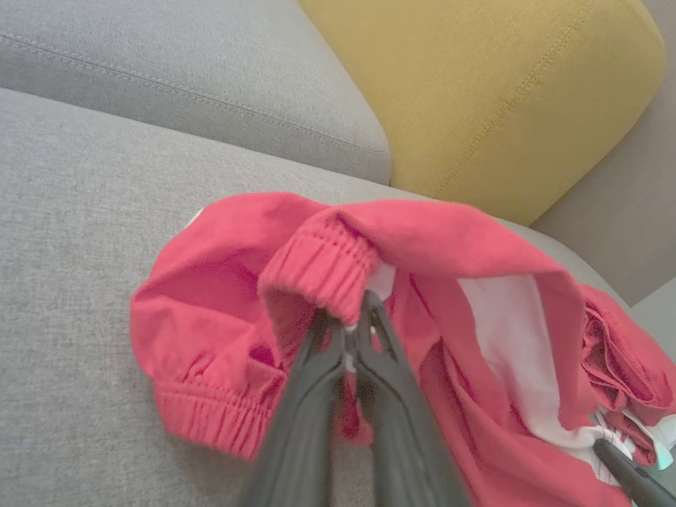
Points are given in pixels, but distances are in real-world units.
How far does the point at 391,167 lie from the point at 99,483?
59.3cm

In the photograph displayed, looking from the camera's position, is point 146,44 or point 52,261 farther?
point 146,44

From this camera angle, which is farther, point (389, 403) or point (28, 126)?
point (28, 126)

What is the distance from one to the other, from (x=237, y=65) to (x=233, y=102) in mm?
57

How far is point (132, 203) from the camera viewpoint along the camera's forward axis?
21.6 centimetres

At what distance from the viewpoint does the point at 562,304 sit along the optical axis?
14.3cm

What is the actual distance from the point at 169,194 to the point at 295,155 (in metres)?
0.30

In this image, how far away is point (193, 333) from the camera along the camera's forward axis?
140mm

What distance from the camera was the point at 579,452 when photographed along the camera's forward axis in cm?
18.7

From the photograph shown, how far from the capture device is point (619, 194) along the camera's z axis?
26.58 inches

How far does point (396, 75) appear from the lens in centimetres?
69.9

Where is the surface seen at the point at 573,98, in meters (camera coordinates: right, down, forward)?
(0.327, -0.216, 0.540)

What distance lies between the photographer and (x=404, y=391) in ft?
0.23

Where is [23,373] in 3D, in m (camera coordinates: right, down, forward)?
(-0.108, 0.041, 0.133)

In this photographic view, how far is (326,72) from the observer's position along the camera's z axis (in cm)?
64.4

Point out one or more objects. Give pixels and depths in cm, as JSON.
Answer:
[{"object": "waistband", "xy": [315, 264], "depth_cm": 9.0}]

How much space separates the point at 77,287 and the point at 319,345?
132 mm

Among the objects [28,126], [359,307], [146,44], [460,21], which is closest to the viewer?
[359,307]
